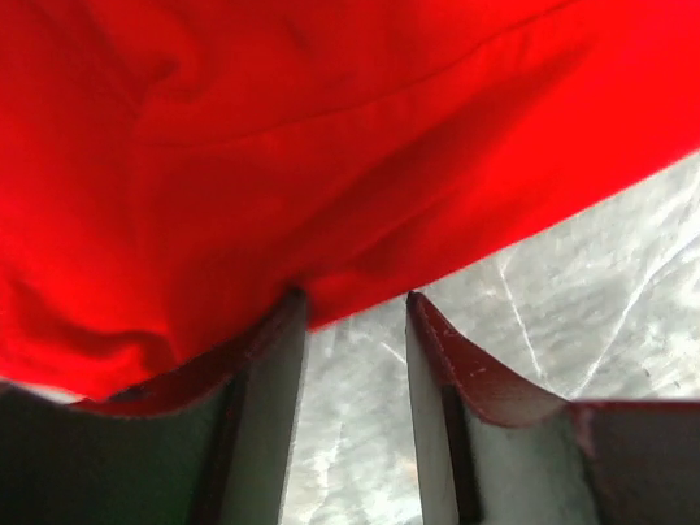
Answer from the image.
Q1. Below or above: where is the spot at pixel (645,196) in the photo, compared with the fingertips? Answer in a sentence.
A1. The spot at pixel (645,196) appears above the fingertips in the photo.

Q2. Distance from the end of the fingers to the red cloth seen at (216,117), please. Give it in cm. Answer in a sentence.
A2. From the end effector fingertips to the red cloth it is 6.6 centimetres.

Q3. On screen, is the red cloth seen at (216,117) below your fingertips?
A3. No.

